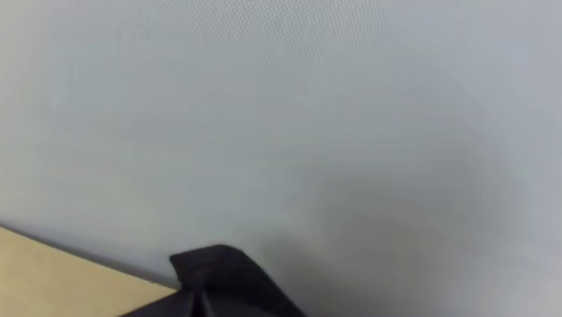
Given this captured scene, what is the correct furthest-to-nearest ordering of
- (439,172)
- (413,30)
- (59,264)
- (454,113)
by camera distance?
(59,264), (439,172), (454,113), (413,30)

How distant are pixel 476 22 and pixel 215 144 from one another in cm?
11.7

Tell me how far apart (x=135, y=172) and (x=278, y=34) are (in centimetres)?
9.9

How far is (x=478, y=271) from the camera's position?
0.688 feet

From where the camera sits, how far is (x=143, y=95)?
0.463ft

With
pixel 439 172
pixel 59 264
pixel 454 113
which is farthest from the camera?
pixel 59 264

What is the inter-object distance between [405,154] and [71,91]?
14.6 centimetres

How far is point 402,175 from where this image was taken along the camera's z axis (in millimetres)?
162

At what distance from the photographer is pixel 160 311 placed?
74 millimetres

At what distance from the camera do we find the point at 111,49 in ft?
0.415

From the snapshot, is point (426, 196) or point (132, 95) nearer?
point (132, 95)

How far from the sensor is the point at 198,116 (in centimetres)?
14.8

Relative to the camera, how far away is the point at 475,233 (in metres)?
0.185

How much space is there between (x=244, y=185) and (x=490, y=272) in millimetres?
175

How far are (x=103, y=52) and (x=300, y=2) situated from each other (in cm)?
7.6

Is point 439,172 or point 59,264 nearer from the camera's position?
point 439,172

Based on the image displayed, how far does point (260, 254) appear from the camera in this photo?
20.9 cm

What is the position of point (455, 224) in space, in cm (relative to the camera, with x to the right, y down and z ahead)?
(9.6, 3.2, 18.2)

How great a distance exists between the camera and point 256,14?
0.118 metres

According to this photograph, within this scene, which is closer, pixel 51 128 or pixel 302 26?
pixel 302 26

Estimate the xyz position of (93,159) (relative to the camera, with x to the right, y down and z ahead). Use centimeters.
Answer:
(-9.2, -0.1, 16.6)

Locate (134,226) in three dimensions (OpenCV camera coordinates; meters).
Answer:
(-0.085, 0.040, 0.200)

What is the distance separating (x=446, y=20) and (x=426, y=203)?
91 millimetres
